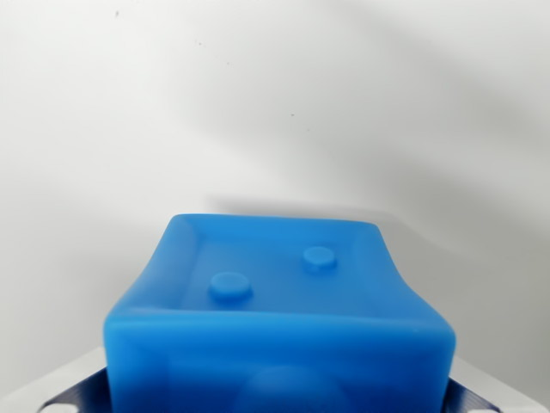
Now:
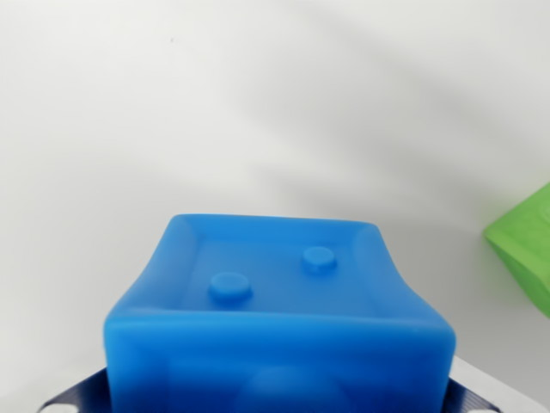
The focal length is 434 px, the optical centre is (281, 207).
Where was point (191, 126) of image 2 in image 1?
[149, 145]
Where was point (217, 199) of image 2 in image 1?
hidden
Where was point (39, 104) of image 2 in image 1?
out of view
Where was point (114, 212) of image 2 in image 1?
[39, 271]
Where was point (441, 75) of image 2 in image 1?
[534, 67]
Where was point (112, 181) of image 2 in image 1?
[33, 228]
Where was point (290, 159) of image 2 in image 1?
[301, 194]
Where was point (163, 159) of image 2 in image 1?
[109, 195]
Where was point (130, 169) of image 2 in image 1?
[59, 209]
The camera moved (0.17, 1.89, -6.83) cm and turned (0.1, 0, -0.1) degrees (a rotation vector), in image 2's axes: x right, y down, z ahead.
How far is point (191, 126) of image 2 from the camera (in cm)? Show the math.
In image 1: (149, 145)
Lens distortion: small
With the camera's turn undone = (149, 145) rotated by (-0.1, 0, 0.1) degrees = (149, 146)
Shift in x = 149 - 191 = -42 px
Pixels from centre = 149 - 281 = -132 px
Depth = (focal length × move right - pixels from centre × move ahead) / shift = (434 × 0.17 - (-132) × (-6.83)) / (-42) = (73.78 - 901.56) / (-42) = -827.78 / (-42) = 19.7 cm
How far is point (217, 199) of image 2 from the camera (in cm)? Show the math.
In image 1: hidden, so can't triangulate
Depth by eye ≈ 21.0 cm
